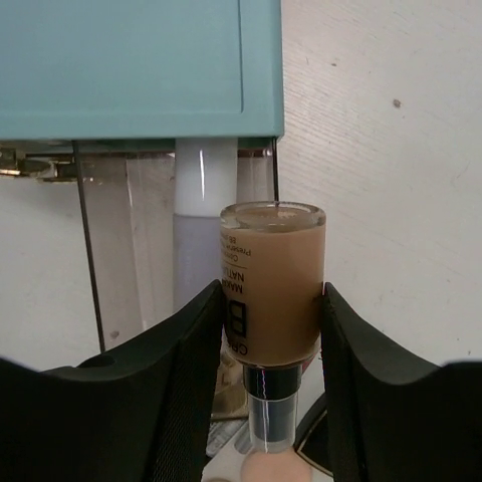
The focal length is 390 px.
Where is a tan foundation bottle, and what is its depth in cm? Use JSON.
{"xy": [272, 241], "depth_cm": 12.3}
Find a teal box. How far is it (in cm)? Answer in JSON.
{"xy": [62, 69], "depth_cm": 13.8}
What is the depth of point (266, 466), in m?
0.329
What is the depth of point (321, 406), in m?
0.328
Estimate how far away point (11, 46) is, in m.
0.136
